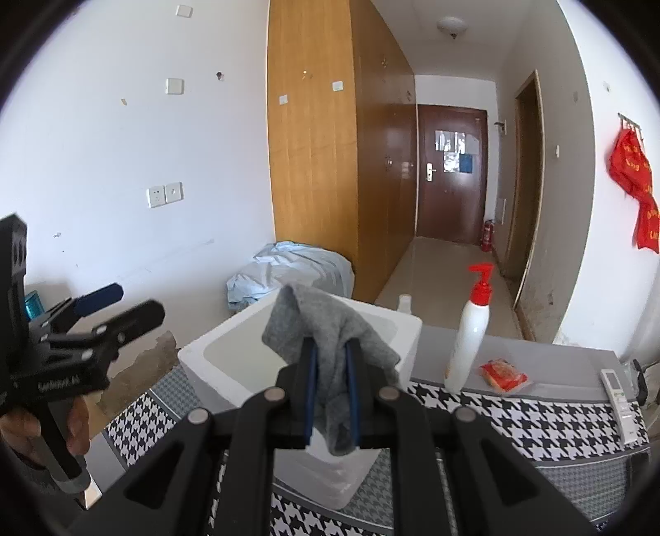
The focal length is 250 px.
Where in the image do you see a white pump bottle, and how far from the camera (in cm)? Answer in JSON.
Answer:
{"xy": [467, 338], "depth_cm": 29.3}

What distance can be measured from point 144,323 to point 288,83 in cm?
162.2

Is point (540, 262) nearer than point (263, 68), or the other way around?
point (263, 68)

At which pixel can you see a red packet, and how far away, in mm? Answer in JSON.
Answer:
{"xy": [502, 374], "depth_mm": 319}

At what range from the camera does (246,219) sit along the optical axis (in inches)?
55.69

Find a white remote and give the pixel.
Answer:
[620,400]

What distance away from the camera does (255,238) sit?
4.951ft

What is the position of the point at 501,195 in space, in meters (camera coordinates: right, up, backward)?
(2.218, 1.110, -2.604)

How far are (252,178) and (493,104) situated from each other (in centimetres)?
348.9

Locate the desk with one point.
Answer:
(557, 350)

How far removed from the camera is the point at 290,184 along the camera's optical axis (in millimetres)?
1478

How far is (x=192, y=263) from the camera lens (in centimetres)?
112.4

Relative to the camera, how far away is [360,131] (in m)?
1.217

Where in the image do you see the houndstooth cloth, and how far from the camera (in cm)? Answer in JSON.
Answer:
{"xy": [516, 425], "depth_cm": 24.8}

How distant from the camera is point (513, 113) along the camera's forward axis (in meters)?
1.734

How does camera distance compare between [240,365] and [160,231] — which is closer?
[240,365]

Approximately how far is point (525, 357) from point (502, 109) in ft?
11.311

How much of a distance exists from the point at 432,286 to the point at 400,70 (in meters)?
2.301

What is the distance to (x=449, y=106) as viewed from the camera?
268.6 centimetres

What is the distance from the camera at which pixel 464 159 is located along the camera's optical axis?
2936mm

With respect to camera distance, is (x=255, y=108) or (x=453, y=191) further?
(x=453, y=191)

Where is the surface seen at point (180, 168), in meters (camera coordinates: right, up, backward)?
(-0.693, 0.520, -0.935)
